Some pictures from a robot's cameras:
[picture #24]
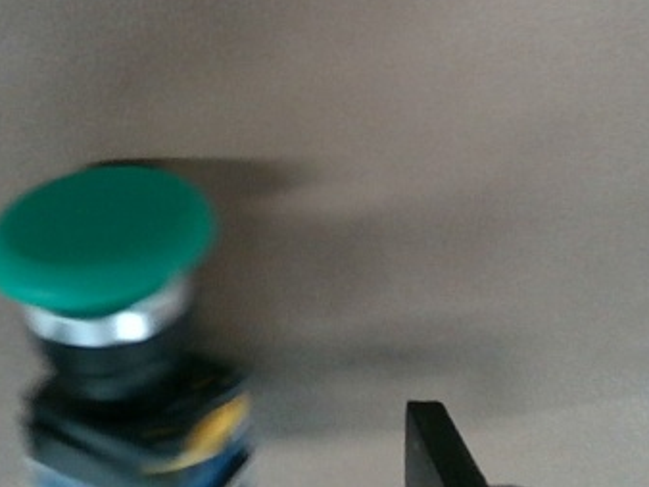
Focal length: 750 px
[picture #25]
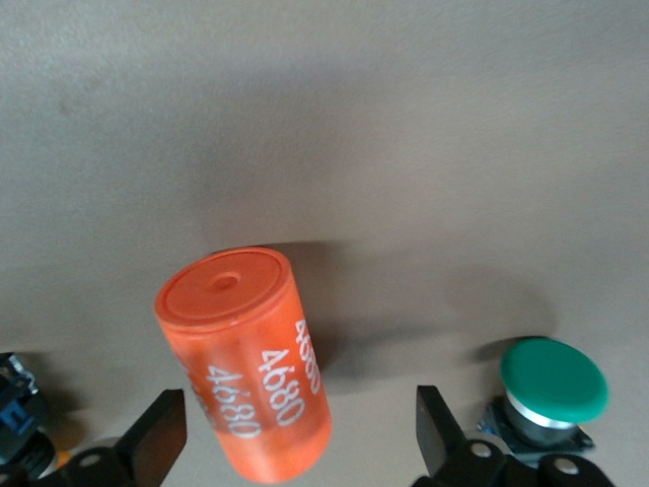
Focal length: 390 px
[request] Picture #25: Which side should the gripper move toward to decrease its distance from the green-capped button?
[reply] Right.
